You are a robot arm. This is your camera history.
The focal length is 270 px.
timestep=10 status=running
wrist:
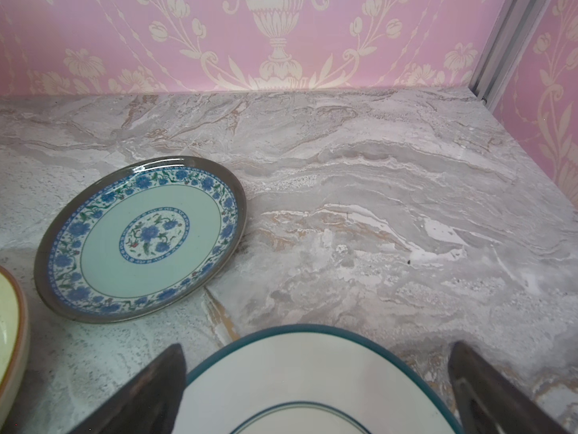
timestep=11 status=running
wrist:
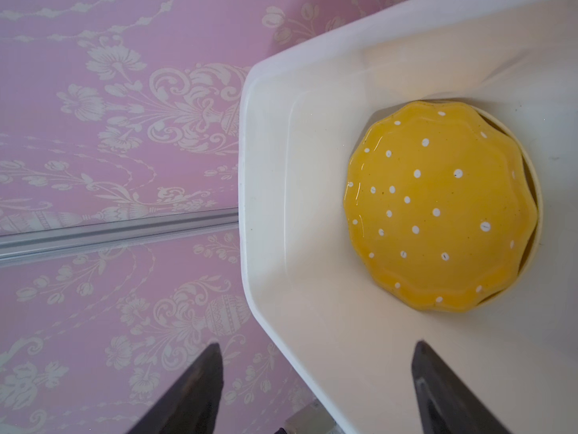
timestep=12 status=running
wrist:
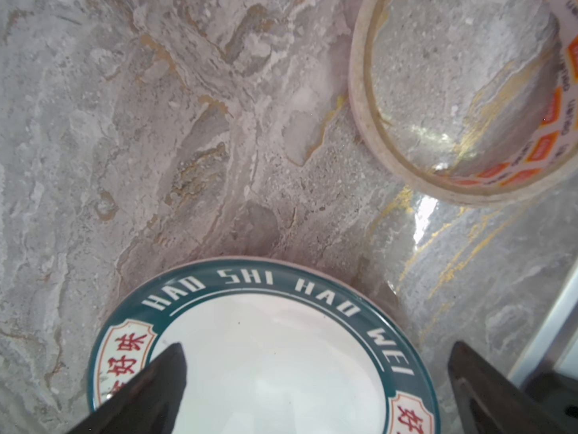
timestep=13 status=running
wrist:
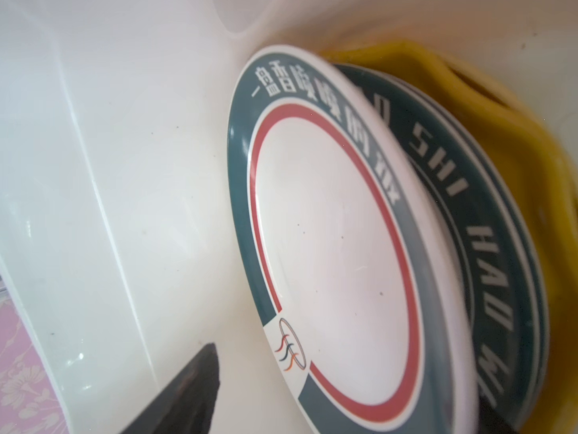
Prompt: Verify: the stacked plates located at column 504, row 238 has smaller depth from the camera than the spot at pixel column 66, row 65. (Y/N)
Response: Y

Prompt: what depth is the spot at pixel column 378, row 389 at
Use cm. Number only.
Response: 12

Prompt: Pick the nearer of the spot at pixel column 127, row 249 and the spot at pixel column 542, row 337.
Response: spot at pixel column 542, row 337

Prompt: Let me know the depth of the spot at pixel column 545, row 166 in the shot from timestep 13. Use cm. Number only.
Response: 7

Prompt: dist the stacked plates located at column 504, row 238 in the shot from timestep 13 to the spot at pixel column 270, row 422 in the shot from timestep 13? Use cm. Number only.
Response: 18

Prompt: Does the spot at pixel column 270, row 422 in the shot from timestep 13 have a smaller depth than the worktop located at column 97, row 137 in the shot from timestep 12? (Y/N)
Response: N

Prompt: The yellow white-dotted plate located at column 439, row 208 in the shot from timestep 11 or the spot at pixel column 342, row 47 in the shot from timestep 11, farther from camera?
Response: yellow white-dotted plate located at column 439, row 208 in the shot from timestep 11

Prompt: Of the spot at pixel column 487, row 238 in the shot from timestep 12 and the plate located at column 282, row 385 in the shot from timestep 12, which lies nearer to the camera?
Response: spot at pixel column 487, row 238 in the shot from timestep 12

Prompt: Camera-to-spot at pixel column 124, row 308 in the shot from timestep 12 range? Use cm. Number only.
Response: 13

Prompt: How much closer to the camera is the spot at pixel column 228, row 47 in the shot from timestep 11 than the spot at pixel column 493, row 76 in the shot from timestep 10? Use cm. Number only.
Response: 8

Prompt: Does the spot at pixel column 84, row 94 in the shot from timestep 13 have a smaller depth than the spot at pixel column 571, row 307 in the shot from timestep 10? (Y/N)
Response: Y

